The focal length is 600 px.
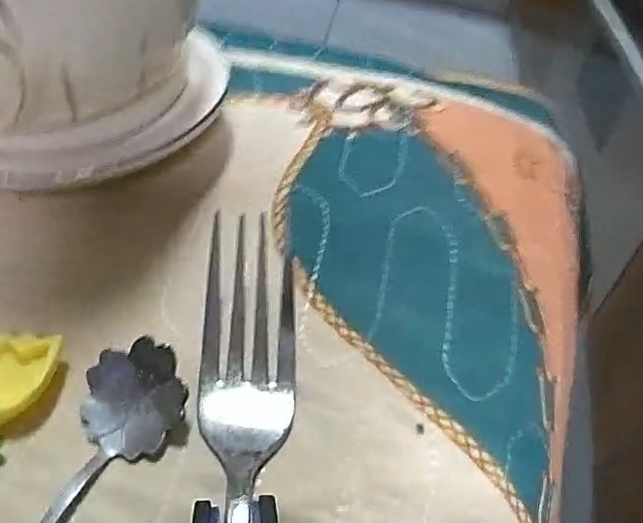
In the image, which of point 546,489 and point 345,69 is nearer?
point 546,489

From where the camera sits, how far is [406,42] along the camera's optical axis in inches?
52.63

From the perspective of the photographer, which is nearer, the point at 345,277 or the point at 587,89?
the point at 345,277

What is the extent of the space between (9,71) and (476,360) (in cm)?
14.0

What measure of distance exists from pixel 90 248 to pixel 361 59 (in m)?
0.14

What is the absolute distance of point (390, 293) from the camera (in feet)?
0.54

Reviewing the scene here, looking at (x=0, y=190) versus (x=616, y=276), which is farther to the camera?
(x=616, y=276)

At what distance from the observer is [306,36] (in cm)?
130.5

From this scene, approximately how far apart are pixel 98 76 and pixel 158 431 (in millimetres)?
93

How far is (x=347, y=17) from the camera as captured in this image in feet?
4.55

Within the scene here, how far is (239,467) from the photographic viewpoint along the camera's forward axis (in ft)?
0.41

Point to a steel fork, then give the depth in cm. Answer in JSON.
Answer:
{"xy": [248, 418], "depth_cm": 13.3}

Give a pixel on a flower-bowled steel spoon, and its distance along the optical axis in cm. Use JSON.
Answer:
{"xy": [130, 405], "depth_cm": 13.3}

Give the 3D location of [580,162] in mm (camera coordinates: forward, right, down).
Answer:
(820, 381, -157)

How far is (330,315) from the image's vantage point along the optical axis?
158 mm

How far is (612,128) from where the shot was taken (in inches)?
27.95

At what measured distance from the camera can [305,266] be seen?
16.8 cm

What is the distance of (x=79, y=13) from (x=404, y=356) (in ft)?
0.39

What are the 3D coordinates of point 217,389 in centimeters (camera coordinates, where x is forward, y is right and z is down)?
(13.8, -2.5, 3.0)
